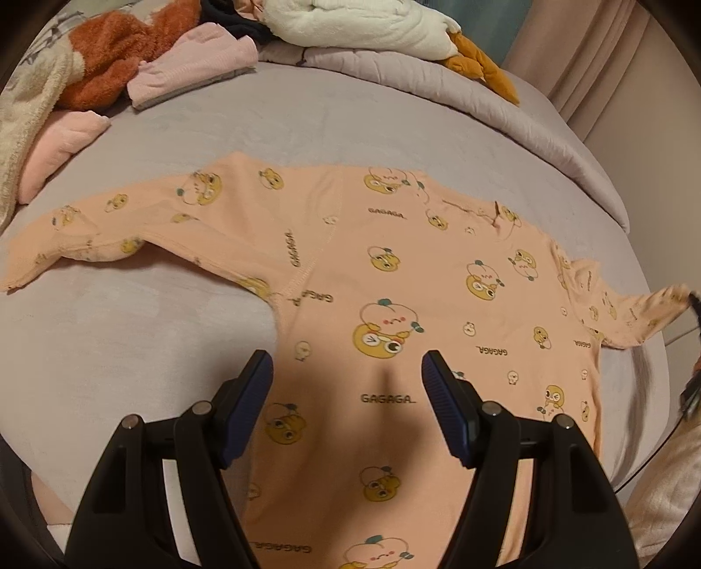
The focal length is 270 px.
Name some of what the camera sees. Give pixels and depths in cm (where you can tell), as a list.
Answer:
- lilac bed cover [131, 332]: 13.5 cm
- rust fleece [114, 52]
- peach long-sleeved baby garment [394, 280]: 20.4 cm

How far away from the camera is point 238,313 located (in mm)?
164

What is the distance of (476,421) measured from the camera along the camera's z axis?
0.065 m

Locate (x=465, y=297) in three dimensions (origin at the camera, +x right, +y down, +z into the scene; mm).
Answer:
(96, 9, 214)

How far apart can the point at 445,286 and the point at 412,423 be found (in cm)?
11.3

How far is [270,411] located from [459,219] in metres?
0.249

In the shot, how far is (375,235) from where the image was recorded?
223mm

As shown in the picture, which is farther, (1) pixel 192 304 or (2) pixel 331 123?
(2) pixel 331 123

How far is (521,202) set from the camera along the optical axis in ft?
1.111

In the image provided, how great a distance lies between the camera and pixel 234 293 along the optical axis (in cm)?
17.0

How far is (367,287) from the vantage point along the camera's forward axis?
7.63 inches

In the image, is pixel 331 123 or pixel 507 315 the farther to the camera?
pixel 331 123

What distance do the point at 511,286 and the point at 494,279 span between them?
2.4cm

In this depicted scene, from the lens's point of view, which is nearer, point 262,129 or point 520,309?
point 520,309

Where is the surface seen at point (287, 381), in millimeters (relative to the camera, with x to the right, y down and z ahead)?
(-37, 54, 144)

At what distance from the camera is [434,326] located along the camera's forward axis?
0.628 ft

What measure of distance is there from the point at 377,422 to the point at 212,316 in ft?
0.405

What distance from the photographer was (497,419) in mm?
64
